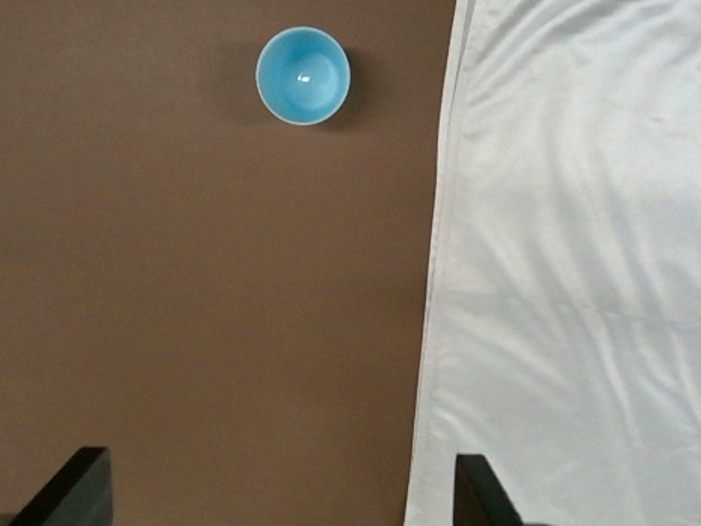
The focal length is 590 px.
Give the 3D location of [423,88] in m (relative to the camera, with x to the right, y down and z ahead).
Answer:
(0.068, -0.164, 0.552)

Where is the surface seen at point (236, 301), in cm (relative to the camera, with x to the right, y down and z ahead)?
(-11.9, 4.0, 60.6)

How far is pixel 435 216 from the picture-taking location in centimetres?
58.0

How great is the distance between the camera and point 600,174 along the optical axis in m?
0.565

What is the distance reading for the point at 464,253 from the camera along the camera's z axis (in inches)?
23.10

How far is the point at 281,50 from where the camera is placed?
1.628ft

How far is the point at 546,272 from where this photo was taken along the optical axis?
1.934 feet

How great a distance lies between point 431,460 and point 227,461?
0.744 feet

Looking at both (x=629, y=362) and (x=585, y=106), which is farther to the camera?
(x=629, y=362)

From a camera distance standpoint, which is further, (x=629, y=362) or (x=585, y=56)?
(x=629, y=362)

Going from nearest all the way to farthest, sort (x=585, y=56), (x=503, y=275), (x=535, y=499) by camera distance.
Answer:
(x=585, y=56) → (x=503, y=275) → (x=535, y=499)

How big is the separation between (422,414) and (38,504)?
1.786ft

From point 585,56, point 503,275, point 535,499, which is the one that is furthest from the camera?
point 535,499

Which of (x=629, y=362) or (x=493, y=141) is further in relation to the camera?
(x=629, y=362)

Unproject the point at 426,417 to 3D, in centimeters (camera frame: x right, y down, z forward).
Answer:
(8.1, 16.6, 63.3)

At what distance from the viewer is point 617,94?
547mm

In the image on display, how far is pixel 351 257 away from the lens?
0.592 m

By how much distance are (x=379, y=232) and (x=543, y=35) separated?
23.3cm

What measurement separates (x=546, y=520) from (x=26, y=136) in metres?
0.689

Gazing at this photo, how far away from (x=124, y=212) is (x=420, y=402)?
367mm

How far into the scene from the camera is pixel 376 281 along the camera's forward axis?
0.598 metres

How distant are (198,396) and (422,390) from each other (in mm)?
242

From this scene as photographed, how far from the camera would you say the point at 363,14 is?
537 mm
